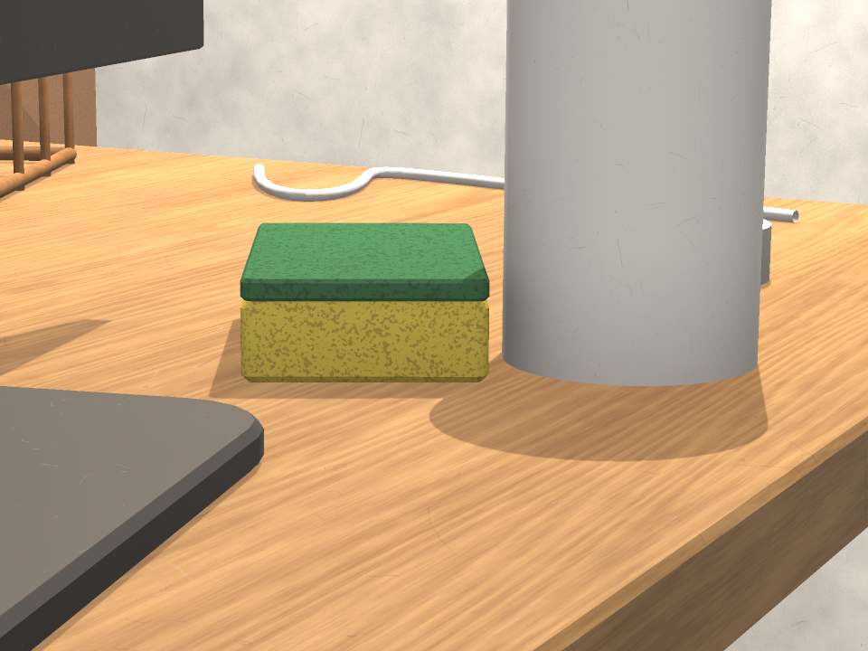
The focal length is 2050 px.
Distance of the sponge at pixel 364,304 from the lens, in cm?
Roughly 53.9cm.
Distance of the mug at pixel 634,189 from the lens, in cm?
Roughly 53.2cm.
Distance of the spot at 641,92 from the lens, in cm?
Roughly 52.7cm.
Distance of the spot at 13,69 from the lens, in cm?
Roughly 51.0cm.
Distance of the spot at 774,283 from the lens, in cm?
Roughly 69.5cm.
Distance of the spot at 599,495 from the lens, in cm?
Roughly 44.0cm.
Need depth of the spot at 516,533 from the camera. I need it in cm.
Roughly 41.2cm.
